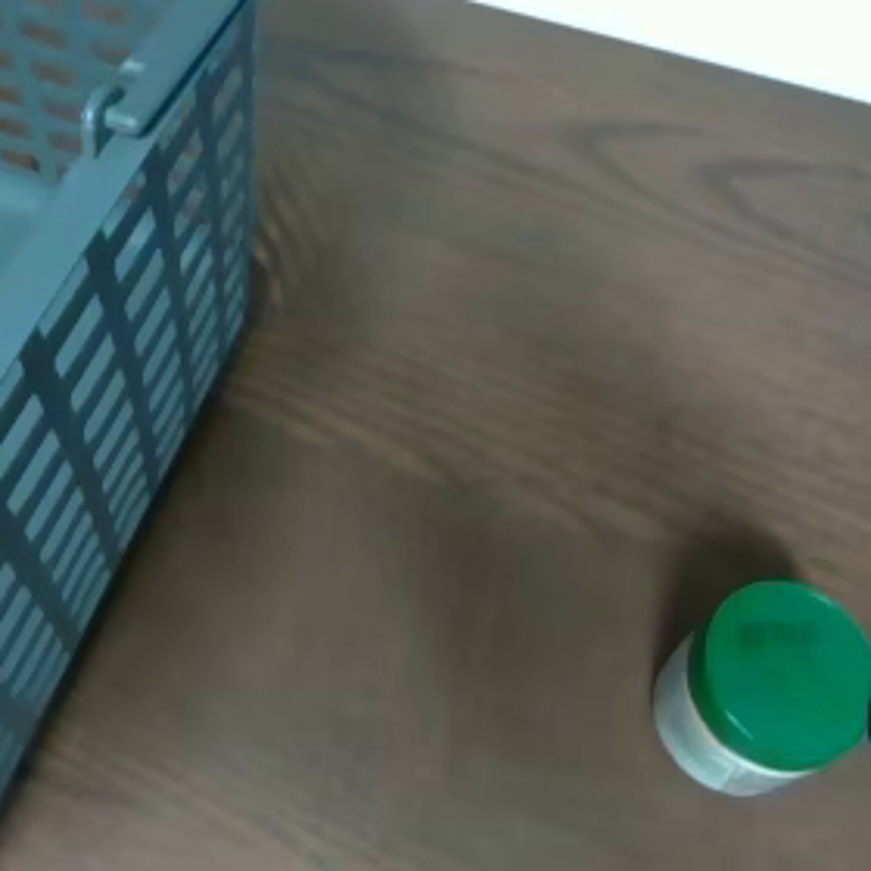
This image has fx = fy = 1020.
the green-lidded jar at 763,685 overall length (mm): 93
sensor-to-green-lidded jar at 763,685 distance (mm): 371
